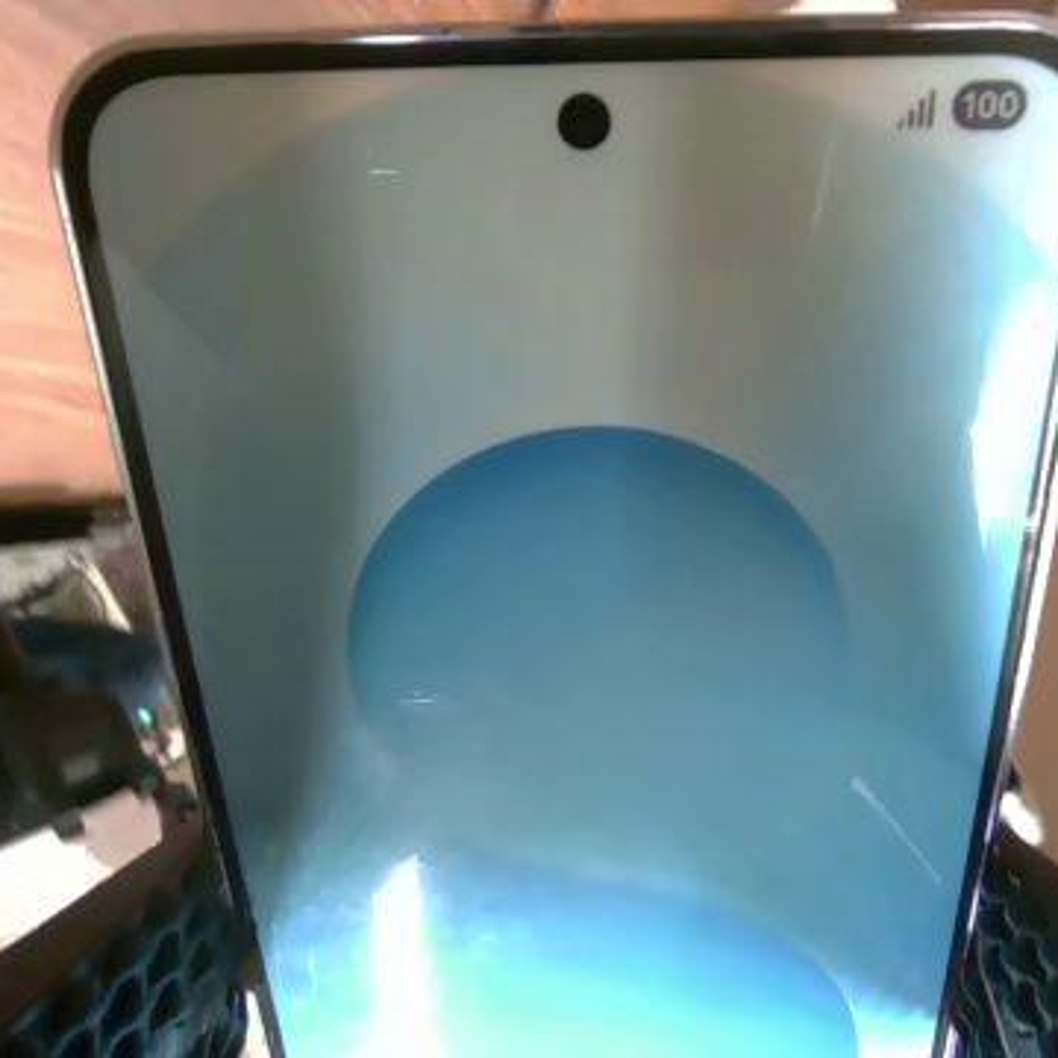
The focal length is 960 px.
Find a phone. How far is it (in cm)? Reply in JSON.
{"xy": [592, 310], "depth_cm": 7.1}
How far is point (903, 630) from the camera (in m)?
0.081
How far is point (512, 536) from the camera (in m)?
0.078
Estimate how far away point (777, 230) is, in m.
0.070
